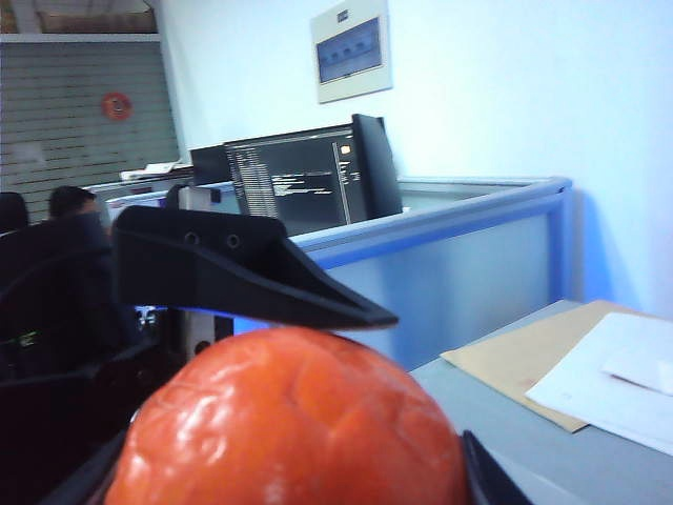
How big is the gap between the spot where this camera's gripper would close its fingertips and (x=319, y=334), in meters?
0.022

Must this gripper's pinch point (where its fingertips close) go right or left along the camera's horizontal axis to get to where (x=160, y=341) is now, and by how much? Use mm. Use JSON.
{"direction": "left", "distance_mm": 57}

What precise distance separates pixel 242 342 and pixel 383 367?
0.099ft

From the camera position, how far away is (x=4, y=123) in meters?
2.565

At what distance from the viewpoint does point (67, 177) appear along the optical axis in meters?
2.751

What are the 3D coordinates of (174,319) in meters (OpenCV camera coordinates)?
(-0.059, 0.024, 0.169)

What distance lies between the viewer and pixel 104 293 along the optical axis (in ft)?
0.690

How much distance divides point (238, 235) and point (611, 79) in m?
0.810

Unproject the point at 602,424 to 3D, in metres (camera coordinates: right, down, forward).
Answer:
(0.181, 0.121, 0.335)

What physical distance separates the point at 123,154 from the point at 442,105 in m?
2.344

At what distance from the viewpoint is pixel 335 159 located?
113.2 centimetres

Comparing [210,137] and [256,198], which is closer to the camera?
[256,198]

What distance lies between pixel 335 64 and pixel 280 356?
1.418 m

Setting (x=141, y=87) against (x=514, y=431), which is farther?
(x=141, y=87)

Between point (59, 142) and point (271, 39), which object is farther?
point (59, 142)

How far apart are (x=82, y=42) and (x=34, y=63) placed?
28.1 centimetres

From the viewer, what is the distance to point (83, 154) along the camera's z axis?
109.45 inches

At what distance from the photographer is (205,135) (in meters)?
2.586

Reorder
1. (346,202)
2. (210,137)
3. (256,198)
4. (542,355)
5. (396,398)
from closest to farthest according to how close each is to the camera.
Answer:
(396,398), (542,355), (346,202), (256,198), (210,137)

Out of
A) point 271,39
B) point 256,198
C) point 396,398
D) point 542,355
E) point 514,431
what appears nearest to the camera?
point 396,398

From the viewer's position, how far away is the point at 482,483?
0.273 ft

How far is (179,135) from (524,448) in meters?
2.961

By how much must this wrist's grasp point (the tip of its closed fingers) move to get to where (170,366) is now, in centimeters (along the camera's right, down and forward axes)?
(-5.3, 0.5, 7.8)

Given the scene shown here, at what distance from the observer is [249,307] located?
0.437 ft

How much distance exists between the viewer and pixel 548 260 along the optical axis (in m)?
0.850

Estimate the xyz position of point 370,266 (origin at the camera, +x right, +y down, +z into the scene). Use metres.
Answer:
(0.037, 0.021, 0.637)

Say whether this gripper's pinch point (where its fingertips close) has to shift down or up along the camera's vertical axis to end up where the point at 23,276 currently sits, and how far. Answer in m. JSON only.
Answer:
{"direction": "up", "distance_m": 0.027}
